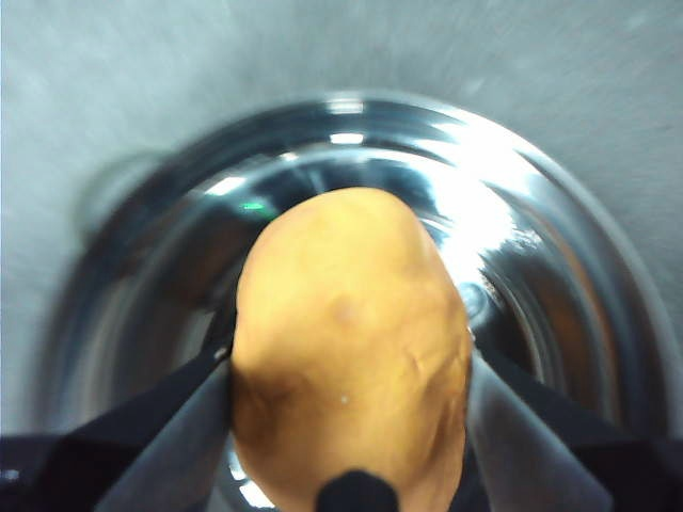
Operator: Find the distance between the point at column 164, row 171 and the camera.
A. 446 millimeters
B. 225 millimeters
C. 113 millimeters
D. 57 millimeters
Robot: B. 225 millimeters
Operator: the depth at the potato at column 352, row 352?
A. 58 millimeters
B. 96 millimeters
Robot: B. 96 millimeters
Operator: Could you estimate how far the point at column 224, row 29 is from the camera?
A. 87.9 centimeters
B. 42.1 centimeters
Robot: B. 42.1 centimeters
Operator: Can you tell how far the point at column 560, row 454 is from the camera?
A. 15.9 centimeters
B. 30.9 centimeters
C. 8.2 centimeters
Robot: C. 8.2 centimeters
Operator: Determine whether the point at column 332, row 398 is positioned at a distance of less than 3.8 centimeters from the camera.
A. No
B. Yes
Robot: A. No
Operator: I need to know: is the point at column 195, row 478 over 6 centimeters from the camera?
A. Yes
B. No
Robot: A. Yes
